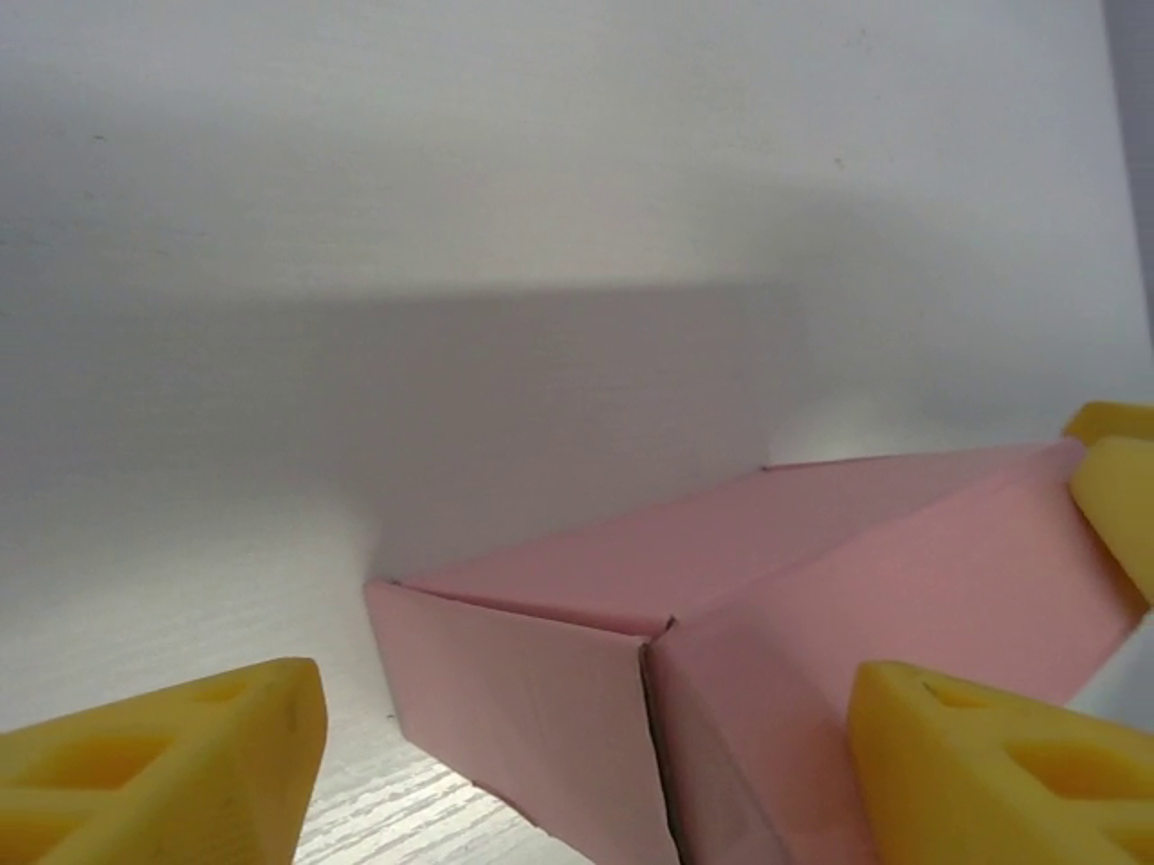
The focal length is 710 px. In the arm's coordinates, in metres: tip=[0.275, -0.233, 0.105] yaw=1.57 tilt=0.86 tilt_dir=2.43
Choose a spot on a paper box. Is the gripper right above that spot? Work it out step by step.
Paper box: pixel (635, 676)
Where the gripper would land: (586, 694)
Error right in the picture ≈ 0.002 m
Error up in the picture ≈ 0.003 m
Picture right, in the arm's axes = (cos(yaw), sin(yaw)) = (cos(1.57), sin(1.57)) = (0.001, 1.000)
Picture up, in the arm's axes = (-sin(yaw), cos(yaw)) = (-1.000, 0.001)
Move = error right × picture right + error up × picture up = 0.002 × (0.001, 1.000) + 0.003 × (-1.000, 0.001) = (-0.003, 0.002) m
New position = tip + move = (0.275, -0.233) + (-0.003, 0.002) = (0.272, -0.231) m
Distance to move = √((-0.003)² + 0.002²) = 0.004 m
Lined up (within 0.02 m)? 0.004 < 0.02, so yes
